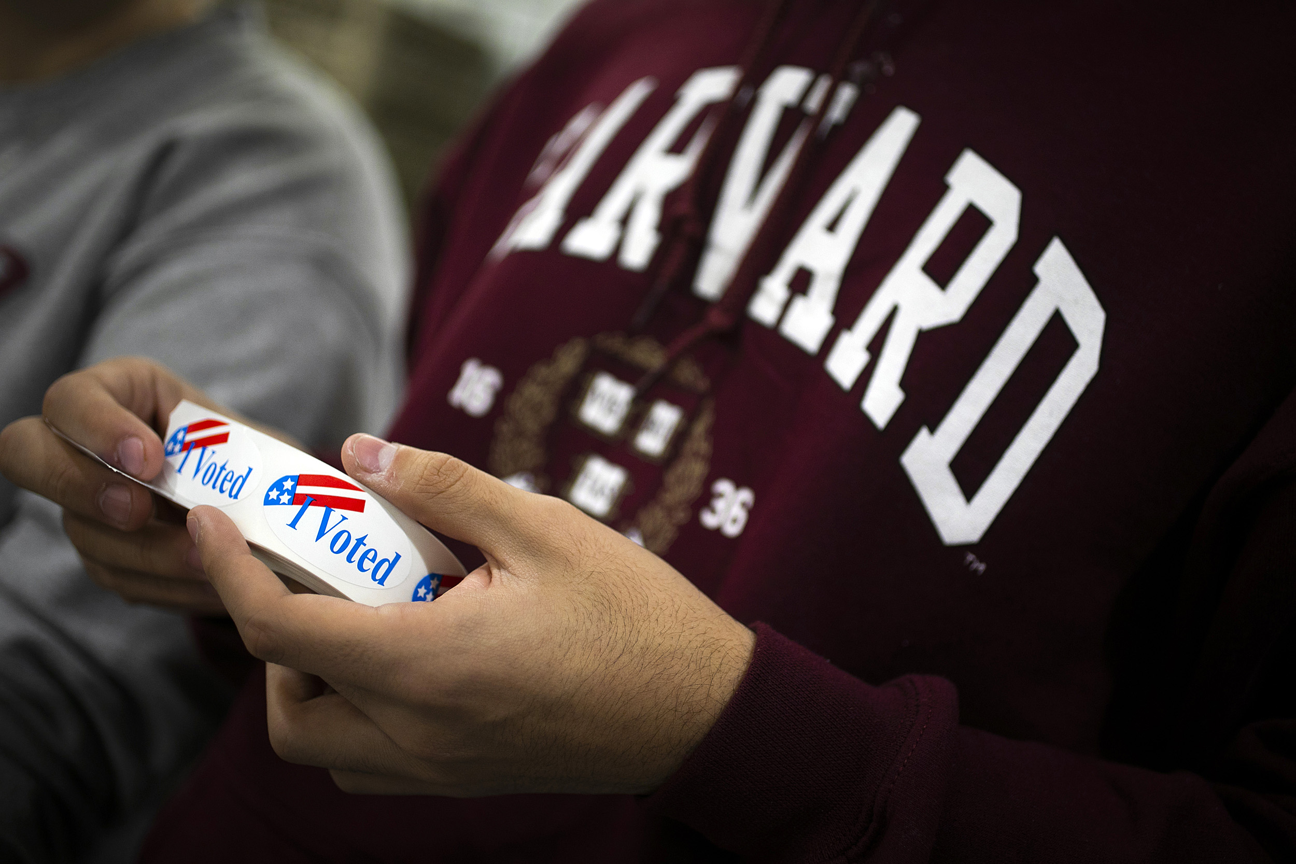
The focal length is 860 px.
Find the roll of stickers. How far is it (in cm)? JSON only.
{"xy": [299, 509], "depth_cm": 22.7}
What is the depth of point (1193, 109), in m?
0.272
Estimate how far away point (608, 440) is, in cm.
32.1
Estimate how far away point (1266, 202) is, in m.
0.260
